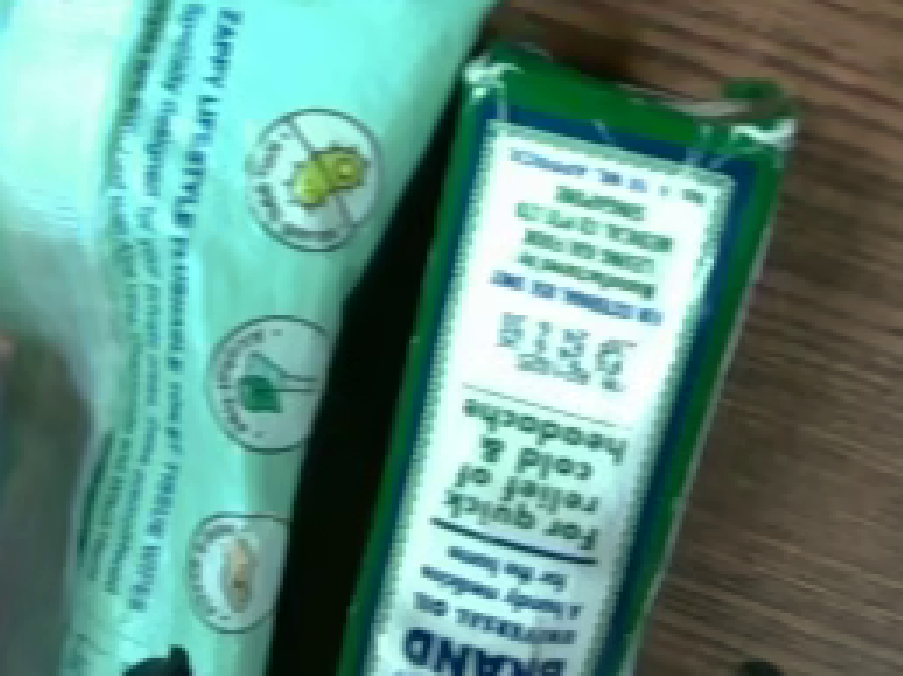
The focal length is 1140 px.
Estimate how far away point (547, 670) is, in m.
0.11
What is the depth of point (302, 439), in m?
0.11
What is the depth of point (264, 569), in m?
0.11
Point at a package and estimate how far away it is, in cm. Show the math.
Position in the image: (614, 180)
Edges: (389, 473), (673, 533)
Size in the image = sqrt((673 - 389)^2 + (533 - 473)^2) = 290 px
Physical size ≈ 2.9 cm
Depth = focal length * physical size / size in the image = 1140 * 2.9 / 290 = 11.4 cm
